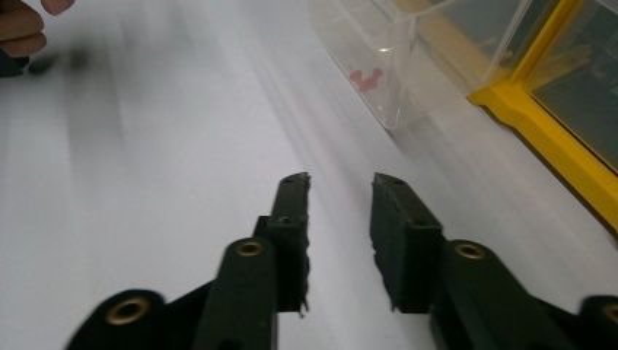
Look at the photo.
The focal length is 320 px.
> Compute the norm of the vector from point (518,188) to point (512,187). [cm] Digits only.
0.3
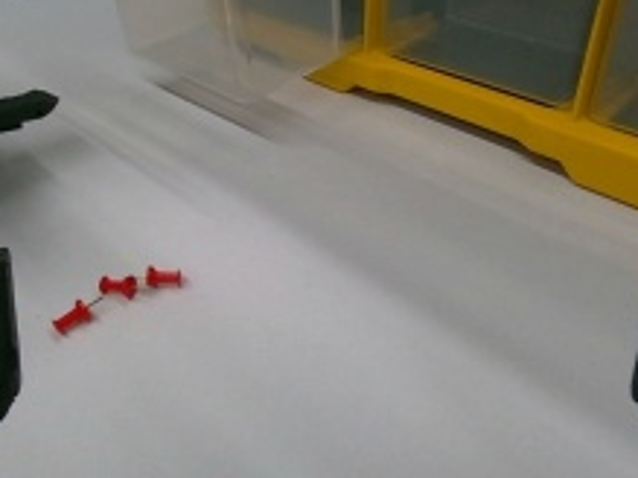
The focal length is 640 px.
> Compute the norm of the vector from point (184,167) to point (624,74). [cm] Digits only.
20.1
